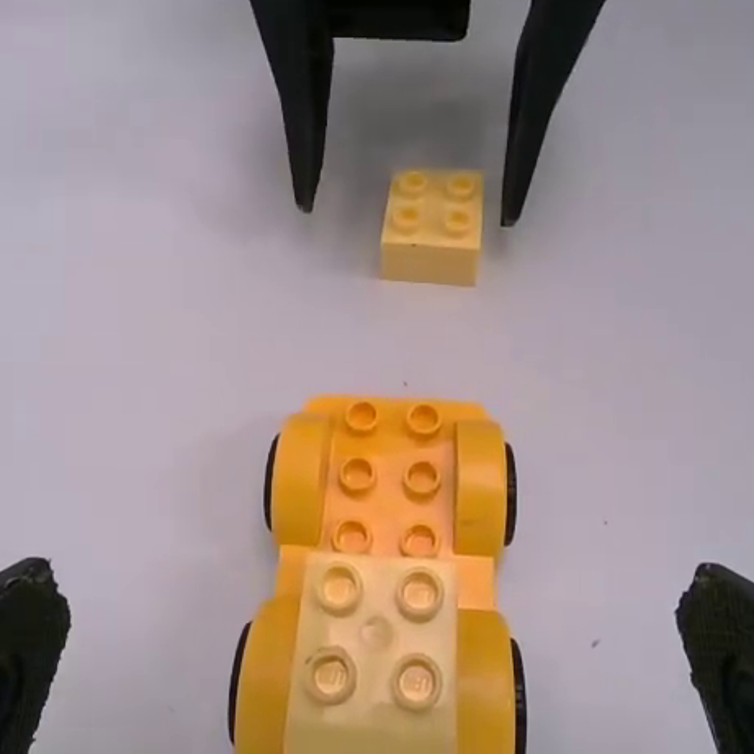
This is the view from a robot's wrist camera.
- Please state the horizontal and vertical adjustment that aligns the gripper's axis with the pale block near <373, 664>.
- right 0.1 cm, down 3.1 cm
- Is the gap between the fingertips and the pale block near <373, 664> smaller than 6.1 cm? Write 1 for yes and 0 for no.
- 1
